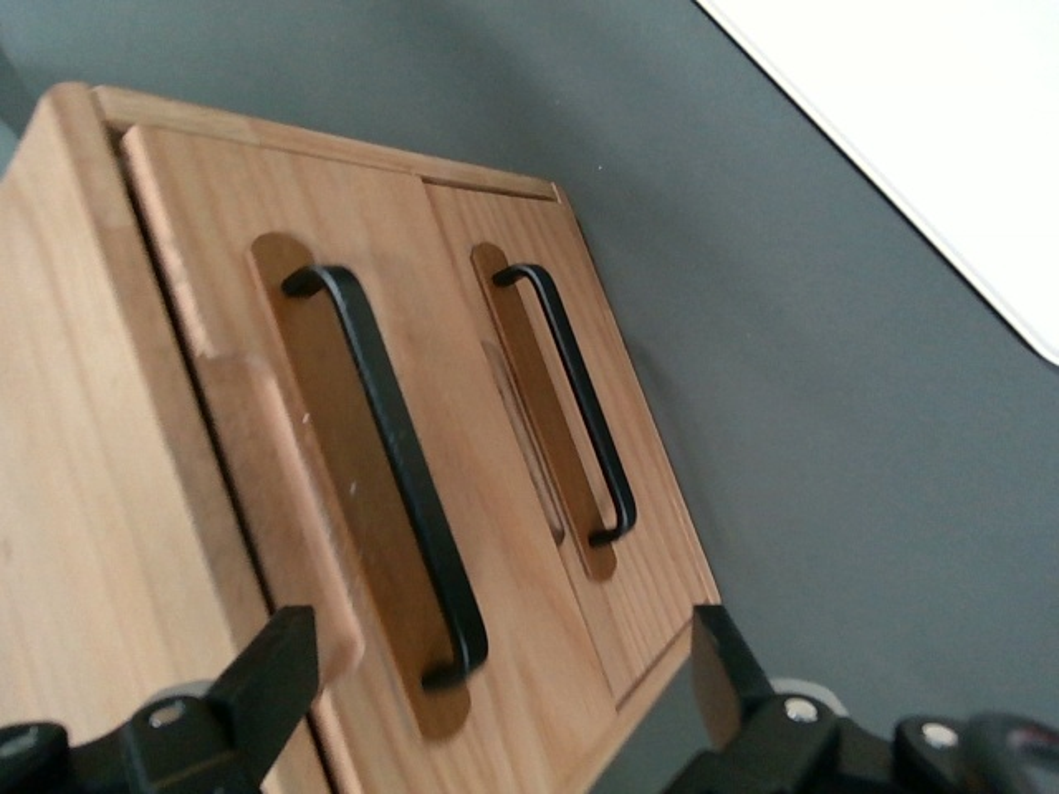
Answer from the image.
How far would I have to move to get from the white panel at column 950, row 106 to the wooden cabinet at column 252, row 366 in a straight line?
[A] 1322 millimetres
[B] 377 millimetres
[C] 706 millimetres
B
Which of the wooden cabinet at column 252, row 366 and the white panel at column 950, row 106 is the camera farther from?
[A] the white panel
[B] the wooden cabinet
A
